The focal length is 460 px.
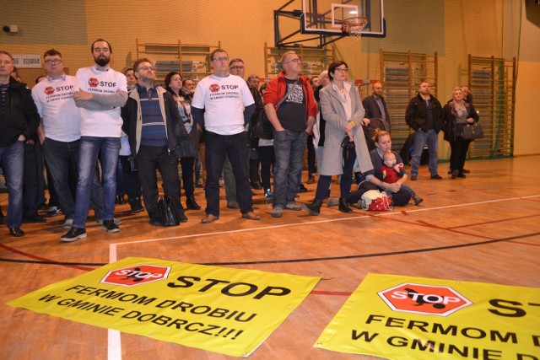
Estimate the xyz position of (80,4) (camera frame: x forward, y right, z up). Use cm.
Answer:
(941, -384, 356)

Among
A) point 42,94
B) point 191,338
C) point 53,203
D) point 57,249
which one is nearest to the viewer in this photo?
point 191,338

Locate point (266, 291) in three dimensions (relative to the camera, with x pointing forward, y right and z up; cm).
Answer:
(269, -2, -65)

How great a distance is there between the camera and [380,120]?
7199mm

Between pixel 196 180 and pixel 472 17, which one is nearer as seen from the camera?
pixel 196 180

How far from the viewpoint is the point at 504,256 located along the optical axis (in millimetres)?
3334

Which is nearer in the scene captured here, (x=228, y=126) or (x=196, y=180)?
(x=228, y=126)

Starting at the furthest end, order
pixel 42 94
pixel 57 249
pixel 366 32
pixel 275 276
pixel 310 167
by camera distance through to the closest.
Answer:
pixel 366 32 → pixel 310 167 → pixel 42 94 → pixel 57 249 → pixel 275 276

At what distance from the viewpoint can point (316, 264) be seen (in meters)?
3.28

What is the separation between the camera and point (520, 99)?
13.6 metres

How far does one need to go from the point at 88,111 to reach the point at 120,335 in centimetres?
274

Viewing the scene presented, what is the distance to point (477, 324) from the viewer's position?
83.9 inches

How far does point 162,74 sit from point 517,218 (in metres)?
7.76

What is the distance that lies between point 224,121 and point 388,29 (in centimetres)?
873

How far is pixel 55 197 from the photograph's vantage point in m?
6.05

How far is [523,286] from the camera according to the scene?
2697 millimetres

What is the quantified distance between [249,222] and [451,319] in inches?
116

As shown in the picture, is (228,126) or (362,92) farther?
(362,92)

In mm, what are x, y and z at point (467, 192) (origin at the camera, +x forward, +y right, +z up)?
(6594, 2800, -180)

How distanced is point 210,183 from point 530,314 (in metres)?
3.40

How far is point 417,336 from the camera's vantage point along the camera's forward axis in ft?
6.64

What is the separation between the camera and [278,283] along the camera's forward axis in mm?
2832

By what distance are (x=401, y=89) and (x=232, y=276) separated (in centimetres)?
1055
